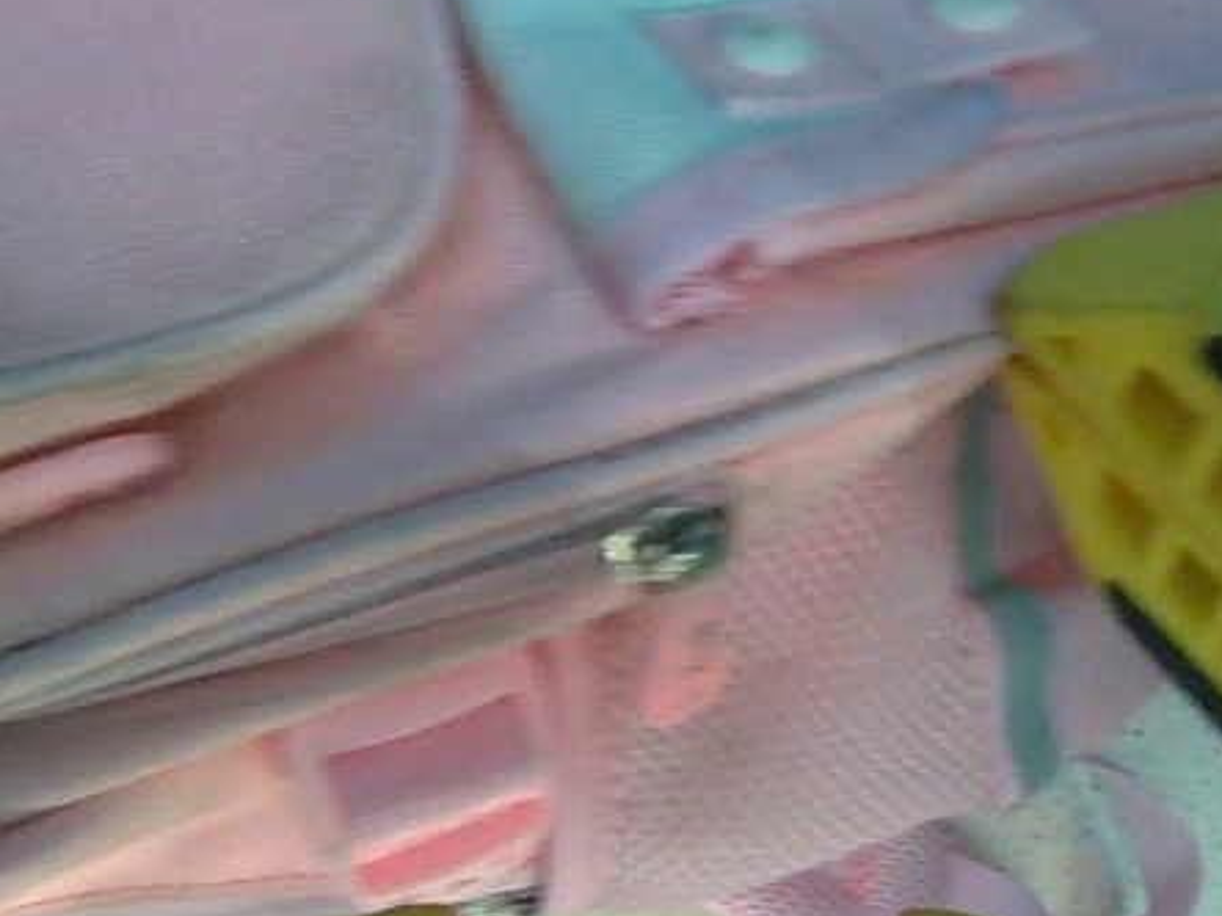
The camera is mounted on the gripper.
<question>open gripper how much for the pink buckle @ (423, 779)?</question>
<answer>0.031 m.</answer>
